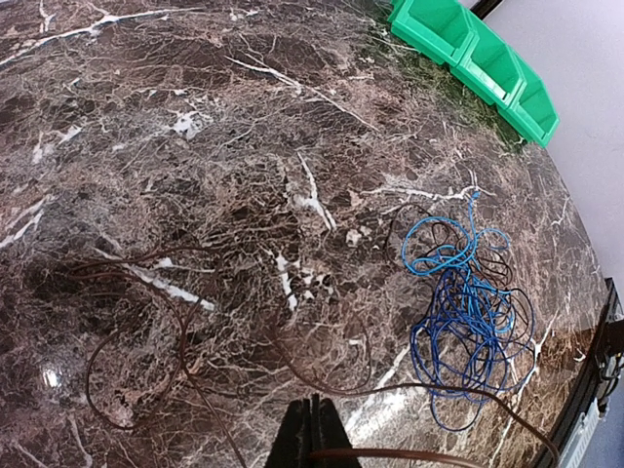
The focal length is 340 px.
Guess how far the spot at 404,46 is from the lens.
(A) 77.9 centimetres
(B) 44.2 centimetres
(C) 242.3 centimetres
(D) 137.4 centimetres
B
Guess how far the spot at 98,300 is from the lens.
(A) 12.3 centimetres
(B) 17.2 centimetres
B
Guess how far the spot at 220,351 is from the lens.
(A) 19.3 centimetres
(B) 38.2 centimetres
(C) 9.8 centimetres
A
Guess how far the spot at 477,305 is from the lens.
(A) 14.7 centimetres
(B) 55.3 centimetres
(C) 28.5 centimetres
C
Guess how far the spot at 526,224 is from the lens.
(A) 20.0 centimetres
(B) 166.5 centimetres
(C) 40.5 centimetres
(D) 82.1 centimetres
C
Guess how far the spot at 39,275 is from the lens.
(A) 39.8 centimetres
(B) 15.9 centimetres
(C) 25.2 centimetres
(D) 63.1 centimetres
B
